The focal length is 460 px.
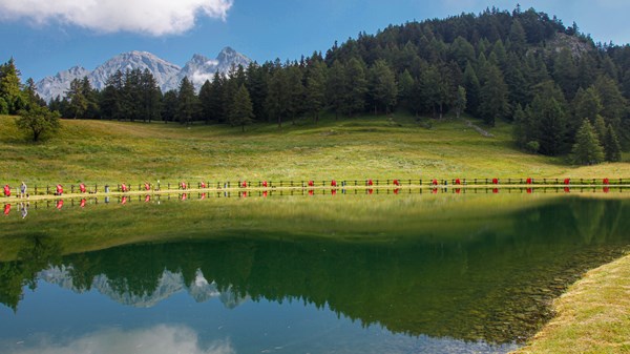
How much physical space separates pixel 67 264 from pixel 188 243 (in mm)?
7082

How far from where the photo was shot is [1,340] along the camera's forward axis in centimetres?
1318

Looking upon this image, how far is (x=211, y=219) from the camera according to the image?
38.2 metres

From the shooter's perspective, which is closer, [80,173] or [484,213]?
[484,213]

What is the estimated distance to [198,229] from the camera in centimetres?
3306

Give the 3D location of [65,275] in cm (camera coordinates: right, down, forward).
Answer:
(-1124, 445, 2073)

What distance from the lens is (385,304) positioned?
52.6 ft

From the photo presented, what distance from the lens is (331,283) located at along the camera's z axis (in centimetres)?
1898

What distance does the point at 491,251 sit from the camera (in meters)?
24.7

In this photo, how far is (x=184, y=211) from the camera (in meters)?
42.3

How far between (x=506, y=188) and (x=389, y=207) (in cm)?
3164

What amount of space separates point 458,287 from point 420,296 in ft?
6.59

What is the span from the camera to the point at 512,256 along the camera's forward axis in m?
23.2

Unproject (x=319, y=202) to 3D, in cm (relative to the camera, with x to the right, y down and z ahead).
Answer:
(52, 275, 5025)

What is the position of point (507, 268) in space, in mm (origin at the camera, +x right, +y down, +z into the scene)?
(8671, 4111, 20703)

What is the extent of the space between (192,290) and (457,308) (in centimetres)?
1028

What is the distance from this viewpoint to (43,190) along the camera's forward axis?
5956cm

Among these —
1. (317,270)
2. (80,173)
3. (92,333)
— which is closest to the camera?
(92,333)

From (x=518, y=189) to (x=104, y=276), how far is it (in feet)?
203

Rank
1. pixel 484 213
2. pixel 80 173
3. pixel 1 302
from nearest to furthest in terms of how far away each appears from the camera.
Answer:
1. pixel 1 302
2. pixel 484 213
3. pixel 80 173

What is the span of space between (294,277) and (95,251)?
497 inches

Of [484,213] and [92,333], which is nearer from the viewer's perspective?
[92,333]
